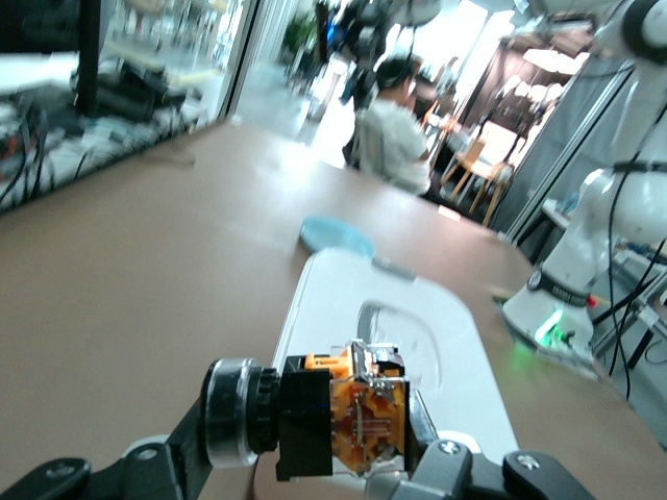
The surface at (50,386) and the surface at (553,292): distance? I'd say 965 mm.
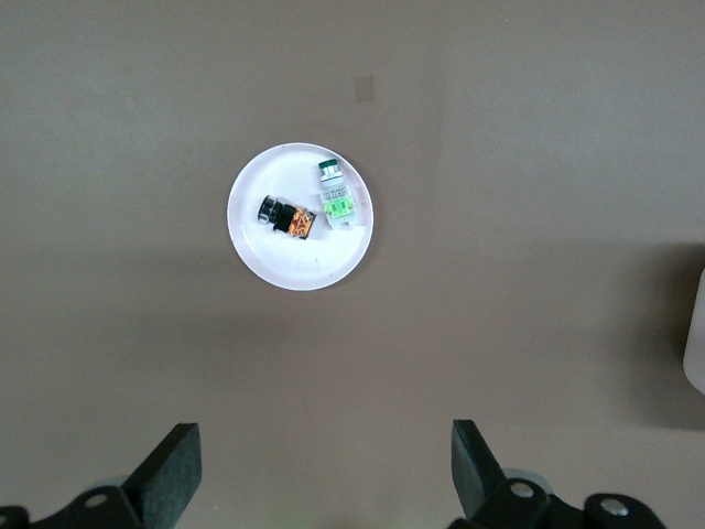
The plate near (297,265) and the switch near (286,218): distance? I'd say 69 mm.
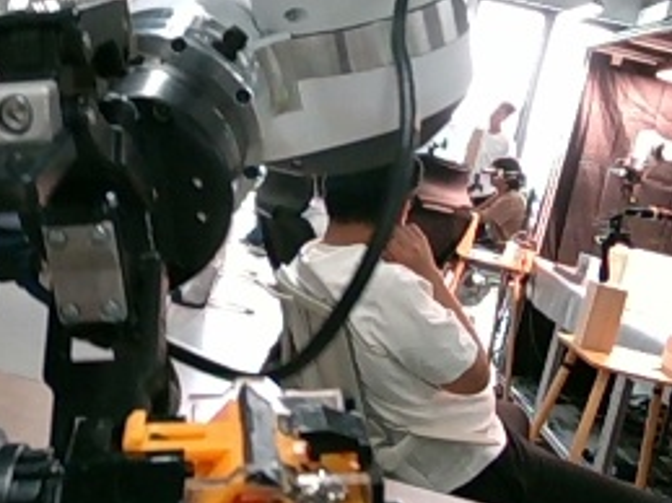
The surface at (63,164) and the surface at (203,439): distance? I'd say 188 mm.
